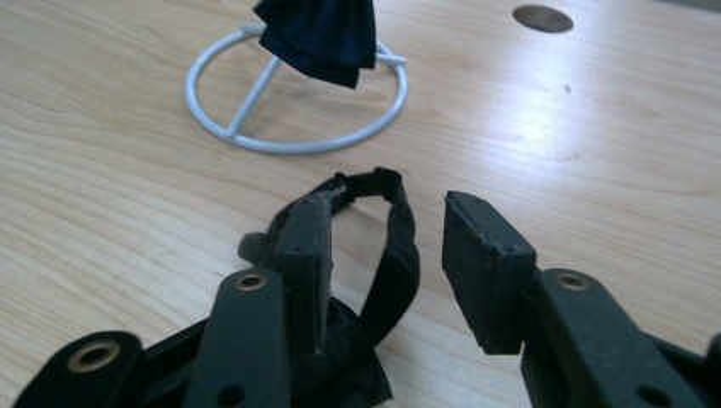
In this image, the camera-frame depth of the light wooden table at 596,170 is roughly 20 cm.
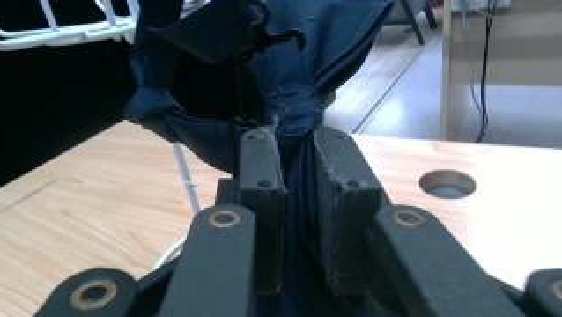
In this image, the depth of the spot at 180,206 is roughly 40 cm.
